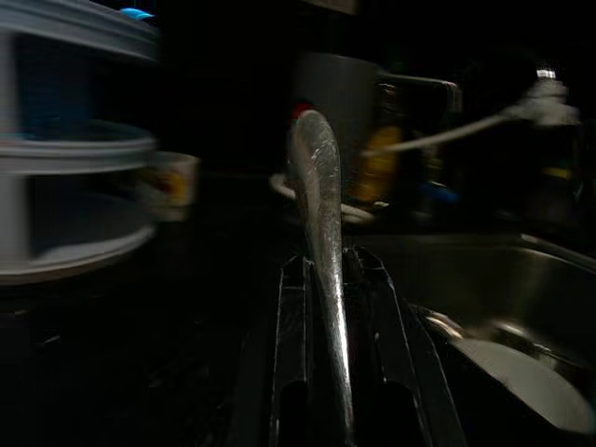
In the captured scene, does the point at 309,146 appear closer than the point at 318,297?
No

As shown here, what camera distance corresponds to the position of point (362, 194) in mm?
654

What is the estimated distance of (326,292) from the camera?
0.087m

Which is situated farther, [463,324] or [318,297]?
[463,324]

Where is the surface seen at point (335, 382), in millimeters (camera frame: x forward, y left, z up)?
(72, -6, -31)

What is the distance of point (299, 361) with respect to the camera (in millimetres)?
65

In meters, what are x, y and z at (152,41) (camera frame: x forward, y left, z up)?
(0.344, 0.135, 0.161)

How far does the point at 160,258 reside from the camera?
15.34 inches

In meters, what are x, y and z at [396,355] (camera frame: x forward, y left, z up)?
(0.065, -0.016, -0.023)

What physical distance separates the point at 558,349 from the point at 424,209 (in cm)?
35.5

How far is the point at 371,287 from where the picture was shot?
0.079 metres

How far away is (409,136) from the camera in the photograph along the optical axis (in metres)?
0.652

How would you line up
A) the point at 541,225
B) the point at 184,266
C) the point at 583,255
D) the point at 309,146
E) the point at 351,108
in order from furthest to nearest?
the point at 541,225 > the point at 583,255 > the point at 351,108 > the point at 184,266 > the point at 309,146

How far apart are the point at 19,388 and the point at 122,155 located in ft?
0.646

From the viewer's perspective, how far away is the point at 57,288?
311mm

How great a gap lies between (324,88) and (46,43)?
307mm

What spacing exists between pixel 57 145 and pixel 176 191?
182 millimetres

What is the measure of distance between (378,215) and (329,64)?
11.14 inches

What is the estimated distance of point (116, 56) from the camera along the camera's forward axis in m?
0.330

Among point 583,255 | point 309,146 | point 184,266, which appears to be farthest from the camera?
point 583,255

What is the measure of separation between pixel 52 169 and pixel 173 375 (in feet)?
0.607

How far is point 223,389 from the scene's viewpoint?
0.233 m

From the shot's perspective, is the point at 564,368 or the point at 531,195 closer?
the point at 564,368
